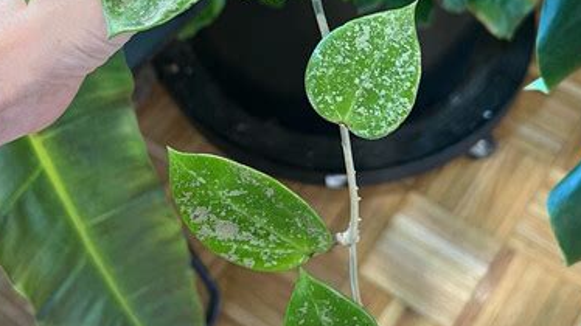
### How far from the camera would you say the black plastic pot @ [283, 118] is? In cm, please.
122.9

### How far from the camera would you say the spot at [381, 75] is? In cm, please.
54.9

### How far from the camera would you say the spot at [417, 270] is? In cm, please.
118.8

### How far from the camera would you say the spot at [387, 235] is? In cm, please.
121.1

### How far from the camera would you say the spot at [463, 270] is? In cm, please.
118.5

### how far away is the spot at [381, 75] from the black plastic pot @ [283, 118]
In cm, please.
68.4

